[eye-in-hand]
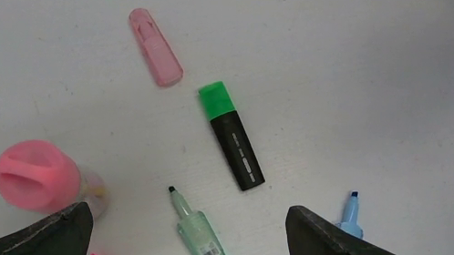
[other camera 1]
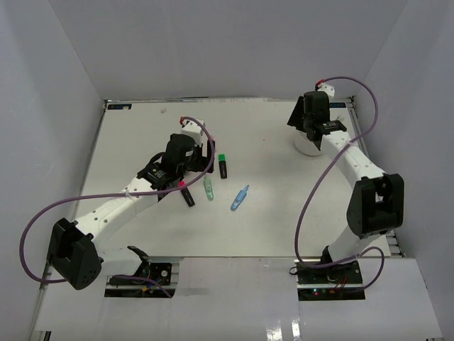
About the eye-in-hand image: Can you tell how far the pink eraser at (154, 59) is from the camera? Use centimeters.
34.3 centimetres
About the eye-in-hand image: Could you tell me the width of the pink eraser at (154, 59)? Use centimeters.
2.7 centimetres
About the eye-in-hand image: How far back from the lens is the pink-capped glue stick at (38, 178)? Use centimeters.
19.7 centimetres
